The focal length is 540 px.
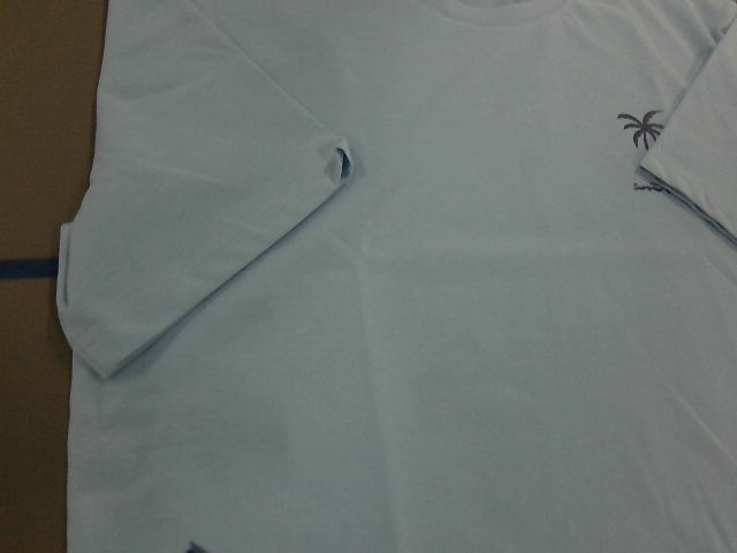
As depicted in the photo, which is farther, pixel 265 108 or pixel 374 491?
pixel 265 108

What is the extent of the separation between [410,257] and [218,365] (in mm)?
119

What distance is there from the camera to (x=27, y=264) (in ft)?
0.837

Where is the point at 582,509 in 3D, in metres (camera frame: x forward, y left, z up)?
(0.281, -0.112, -0.121)

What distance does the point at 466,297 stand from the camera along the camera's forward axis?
0.304 metres

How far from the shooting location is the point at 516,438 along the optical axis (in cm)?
28.5

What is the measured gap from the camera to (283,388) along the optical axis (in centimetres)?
26.5

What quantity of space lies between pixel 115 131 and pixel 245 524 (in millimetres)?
212

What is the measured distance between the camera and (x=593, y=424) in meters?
0.299

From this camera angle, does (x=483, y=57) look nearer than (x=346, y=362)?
No

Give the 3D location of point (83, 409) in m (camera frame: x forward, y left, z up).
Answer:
(0.241, 0.128, -0.058)

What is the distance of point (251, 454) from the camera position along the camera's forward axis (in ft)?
0.824

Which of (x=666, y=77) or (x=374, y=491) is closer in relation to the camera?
(x=374, y=491)

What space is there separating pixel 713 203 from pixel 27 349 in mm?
429

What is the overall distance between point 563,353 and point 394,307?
0.103 meters

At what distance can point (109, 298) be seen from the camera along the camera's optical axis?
25.7 cm

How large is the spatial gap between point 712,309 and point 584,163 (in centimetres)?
12.5

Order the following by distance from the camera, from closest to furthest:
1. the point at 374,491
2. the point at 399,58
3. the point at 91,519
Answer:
the point at 91,519 → the point at 374,491 → the point at 399,58

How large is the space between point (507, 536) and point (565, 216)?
0.192 m

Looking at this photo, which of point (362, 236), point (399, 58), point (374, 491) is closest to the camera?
point (374, 491)

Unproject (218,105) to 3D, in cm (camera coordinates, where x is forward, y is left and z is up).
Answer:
(30.8, 8.7, 10.0)

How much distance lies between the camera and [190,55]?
315 mm

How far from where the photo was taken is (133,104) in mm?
296
